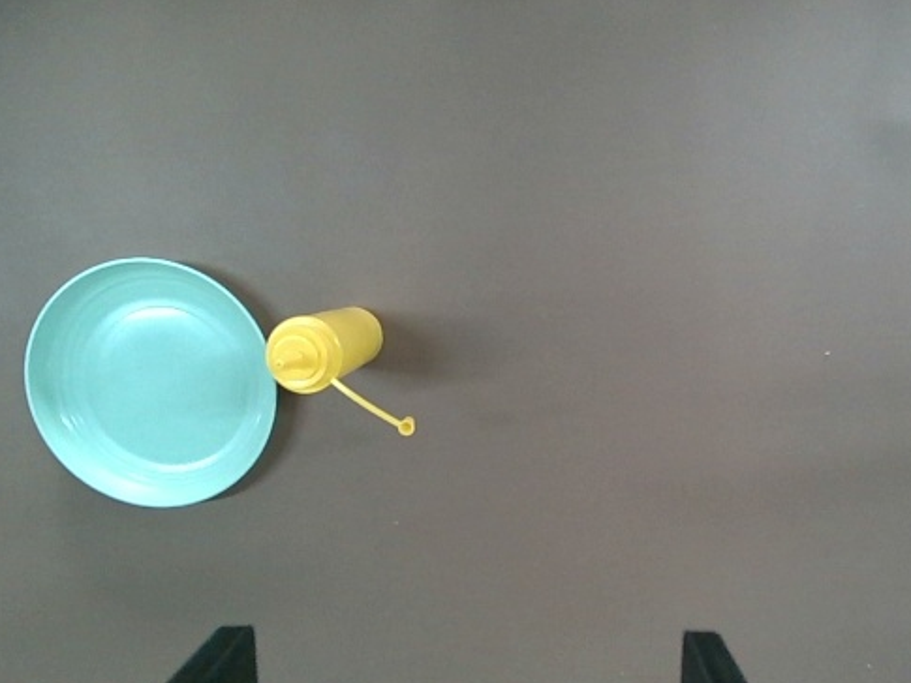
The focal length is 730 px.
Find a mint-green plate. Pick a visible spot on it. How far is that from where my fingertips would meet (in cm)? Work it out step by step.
Where the fingertips would meet: at (475, 646), depth ≈ 16.4 cm
Mint-green plate: at (149, 379), depth ≈ 58.6 cm
Ahead = object depth - fingertip depth = 58.6 - 16.4 = 42.2 cm
Right of the fingertips ≈ -29.2 cm
Down from the fingertips ≈ -6.2 cm
Distance = sqrt(ahead^2 + right^2 + down^2) = sqrt(42.2^2 + (-29.2)^2 + (-6.2)^2) = 51.7 cm
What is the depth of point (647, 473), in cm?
60.1
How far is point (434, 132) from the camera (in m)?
0.56
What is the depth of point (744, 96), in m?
0.55
